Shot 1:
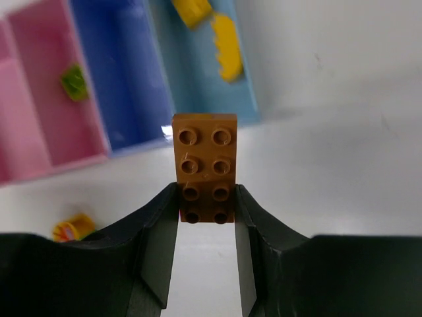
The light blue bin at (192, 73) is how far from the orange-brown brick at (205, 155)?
18.7cm
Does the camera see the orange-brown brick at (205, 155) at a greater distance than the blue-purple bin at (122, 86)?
no
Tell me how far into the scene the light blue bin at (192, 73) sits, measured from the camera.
29.1cm
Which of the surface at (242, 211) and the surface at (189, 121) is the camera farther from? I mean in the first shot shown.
the surface at (189, 121)
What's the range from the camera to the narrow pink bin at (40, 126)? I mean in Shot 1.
26.6cm
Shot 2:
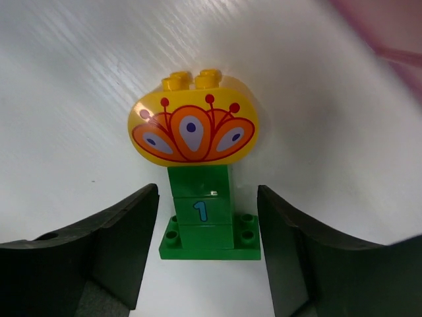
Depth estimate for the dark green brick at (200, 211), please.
14.1cm
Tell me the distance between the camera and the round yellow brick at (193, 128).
11.9cm
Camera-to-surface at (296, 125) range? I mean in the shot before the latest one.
27.7cm
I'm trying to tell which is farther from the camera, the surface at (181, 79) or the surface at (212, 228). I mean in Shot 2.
the surface at (212, 228)
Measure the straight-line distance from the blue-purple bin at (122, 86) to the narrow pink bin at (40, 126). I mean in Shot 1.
9.5cm
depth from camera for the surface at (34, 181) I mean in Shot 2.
18.2cm
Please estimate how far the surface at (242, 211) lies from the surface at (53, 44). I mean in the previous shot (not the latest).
33.3cm
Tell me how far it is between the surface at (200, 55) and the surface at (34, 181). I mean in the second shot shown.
14.8cm
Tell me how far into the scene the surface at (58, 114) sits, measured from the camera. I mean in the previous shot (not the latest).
29.3cm
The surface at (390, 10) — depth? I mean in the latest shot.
11.6cm
